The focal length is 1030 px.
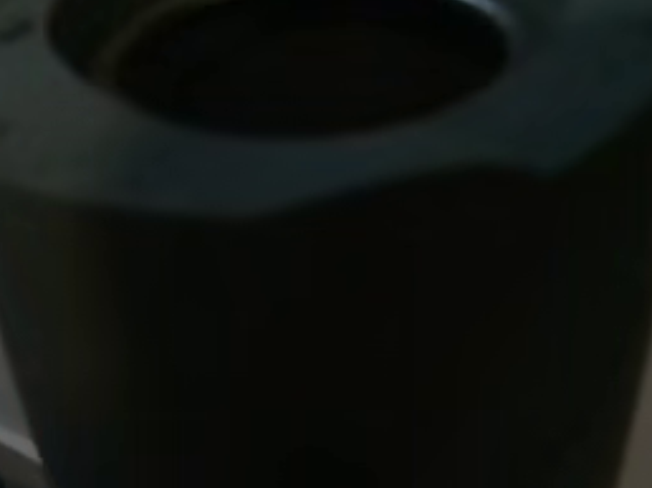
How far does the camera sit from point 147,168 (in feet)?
0.154

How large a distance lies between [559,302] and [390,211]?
0.011m

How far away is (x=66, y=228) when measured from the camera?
46 mm

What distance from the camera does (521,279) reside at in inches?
2.01

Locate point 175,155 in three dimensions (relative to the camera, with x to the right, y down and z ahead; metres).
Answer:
(-0.007, -0.004, 0.048)

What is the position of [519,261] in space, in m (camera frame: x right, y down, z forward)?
(0.009, 0.001, 0.051)

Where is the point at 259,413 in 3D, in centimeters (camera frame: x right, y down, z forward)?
(-0.3, 0.8, 4.8)

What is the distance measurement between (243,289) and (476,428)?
1.4 centimetres

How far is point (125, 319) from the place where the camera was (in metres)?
0.047

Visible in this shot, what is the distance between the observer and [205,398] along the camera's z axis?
0.048 meters

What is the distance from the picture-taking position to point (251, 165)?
0.048 m

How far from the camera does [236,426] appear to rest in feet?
0.158

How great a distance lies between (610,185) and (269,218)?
0.018m

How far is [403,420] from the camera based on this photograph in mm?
49

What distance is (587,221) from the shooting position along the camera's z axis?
0.173 feet
